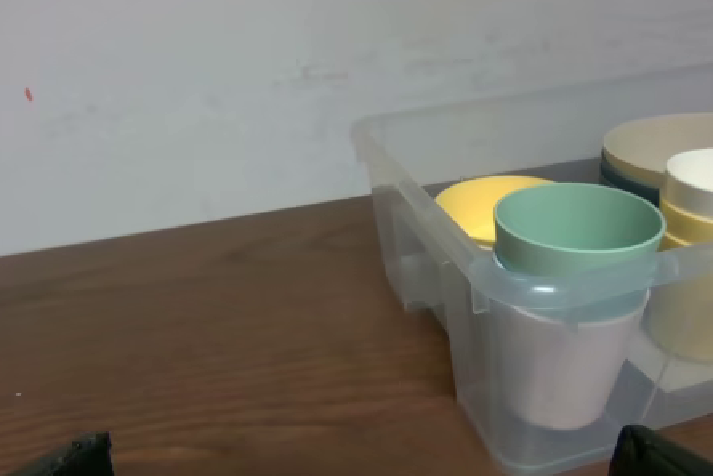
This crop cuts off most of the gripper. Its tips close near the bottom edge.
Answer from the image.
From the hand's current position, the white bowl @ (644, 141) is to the right.
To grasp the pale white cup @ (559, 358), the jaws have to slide right.
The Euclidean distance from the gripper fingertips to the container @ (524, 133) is 0.412 metres.
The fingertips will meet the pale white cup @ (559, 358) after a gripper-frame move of 0.094 metres right, 0.065 metres down and 0.122 metres forward.
